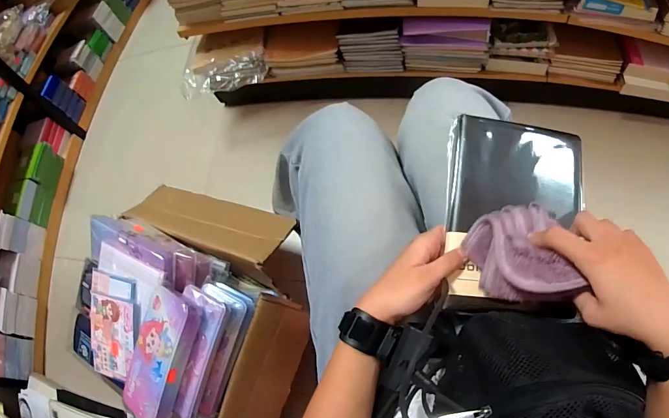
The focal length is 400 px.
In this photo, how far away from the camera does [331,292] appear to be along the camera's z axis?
0.425 metres

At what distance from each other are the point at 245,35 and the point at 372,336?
83.7cm

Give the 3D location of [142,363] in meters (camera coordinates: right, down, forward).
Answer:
(-0.317, 0.229, 0.546)

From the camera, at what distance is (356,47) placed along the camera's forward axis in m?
0.879

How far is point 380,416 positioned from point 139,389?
40.1 centimetres

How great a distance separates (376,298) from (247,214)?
1.615 ft

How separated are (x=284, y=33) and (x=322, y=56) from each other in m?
0.153

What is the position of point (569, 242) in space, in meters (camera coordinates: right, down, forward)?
(0.191, 0.027, 0.286)

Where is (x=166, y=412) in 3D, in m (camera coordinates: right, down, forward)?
(-0.283, 0.300, 0.527)

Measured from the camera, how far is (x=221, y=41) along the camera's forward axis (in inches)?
37.28

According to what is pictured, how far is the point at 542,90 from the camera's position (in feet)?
2.910

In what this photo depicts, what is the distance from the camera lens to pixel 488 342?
1.064 ft

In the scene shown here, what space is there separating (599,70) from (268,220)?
84.6cm

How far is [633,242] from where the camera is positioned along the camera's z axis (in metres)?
0.272

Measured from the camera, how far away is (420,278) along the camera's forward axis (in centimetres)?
35.5

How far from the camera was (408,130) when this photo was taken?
49.4 cm

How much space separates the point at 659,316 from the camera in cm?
22.0
